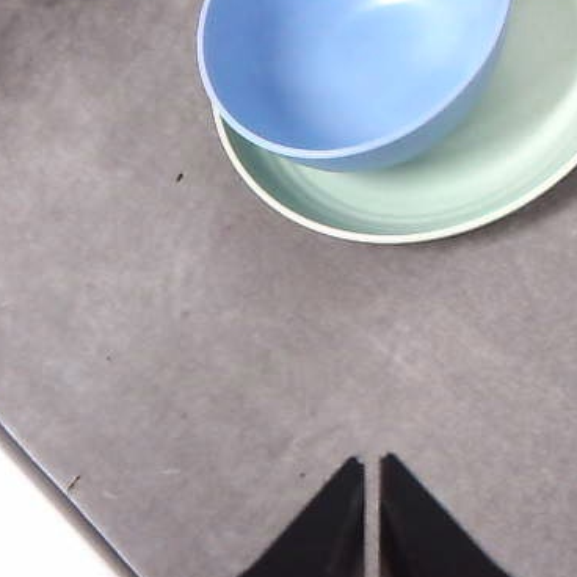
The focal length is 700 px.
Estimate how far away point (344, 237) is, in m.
0.310
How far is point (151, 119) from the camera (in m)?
0.384
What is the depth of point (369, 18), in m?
0.352
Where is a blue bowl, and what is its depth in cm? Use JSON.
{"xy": [350, 46], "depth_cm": 35.1}
